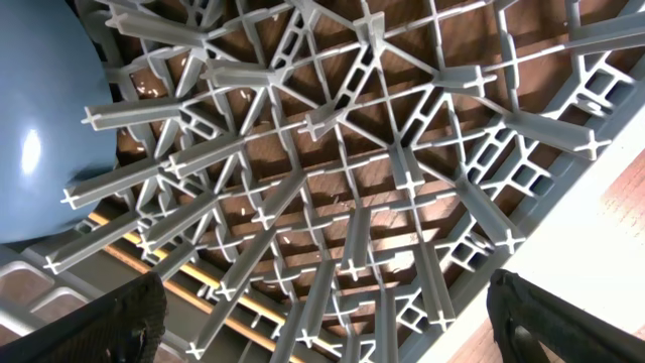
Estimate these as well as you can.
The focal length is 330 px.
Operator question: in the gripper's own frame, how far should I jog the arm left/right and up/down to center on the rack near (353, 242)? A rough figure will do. right by 0.02 meters / down by 0.05 meters
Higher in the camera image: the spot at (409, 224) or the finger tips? the spot at (409, 224)
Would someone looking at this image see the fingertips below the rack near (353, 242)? yes
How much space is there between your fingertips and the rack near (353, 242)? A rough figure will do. roughly 0.12 meters
